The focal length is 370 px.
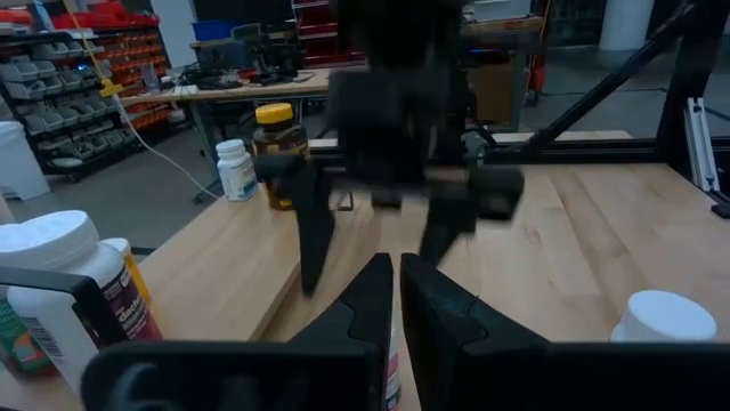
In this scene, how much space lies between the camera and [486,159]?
2.356 feet

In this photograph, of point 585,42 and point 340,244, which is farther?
point 585,42

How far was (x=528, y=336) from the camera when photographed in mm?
61

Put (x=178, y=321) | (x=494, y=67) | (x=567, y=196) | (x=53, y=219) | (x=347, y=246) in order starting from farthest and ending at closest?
1. (x=494, y=67)
2. (x=567, y=196)
3. (x=347, y=246)
4. (x=178, y=321)
5. (x=53, y=219)

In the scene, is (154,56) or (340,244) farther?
(154,56)

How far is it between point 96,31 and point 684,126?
4.892m

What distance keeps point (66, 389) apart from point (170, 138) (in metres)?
4.908

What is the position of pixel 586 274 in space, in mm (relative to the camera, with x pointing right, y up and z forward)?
(247, -74, 413)

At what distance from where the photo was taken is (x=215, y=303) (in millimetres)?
355

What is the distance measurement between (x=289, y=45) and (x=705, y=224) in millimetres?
3608

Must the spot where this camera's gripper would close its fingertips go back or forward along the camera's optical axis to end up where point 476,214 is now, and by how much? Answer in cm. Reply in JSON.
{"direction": "forward", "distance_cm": 13.4}

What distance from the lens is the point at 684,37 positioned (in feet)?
1.860

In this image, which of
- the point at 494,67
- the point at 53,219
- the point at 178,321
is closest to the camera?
the point at 53,219

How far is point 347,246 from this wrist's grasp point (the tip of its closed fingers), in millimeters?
402

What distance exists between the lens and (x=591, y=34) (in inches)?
184.95

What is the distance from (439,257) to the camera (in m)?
0.234

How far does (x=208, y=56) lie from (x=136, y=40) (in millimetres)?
1506

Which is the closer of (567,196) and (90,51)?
(567,196)

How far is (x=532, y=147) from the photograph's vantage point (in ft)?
2.306

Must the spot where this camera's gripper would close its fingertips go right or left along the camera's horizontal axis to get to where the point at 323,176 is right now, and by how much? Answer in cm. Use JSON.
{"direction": "left", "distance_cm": 4.1}

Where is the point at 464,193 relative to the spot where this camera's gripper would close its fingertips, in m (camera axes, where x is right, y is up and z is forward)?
(0.051, 0.029, 0.122)

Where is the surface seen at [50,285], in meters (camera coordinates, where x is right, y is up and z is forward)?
(-0.148, -0.036, 0.171)

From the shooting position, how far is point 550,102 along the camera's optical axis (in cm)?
380.4

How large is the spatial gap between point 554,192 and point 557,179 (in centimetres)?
5.1

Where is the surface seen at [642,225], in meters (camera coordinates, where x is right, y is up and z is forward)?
(0.368, -0.022, 0.488)

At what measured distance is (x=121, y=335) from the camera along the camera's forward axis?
0.189m

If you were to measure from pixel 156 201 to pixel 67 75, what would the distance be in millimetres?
1939
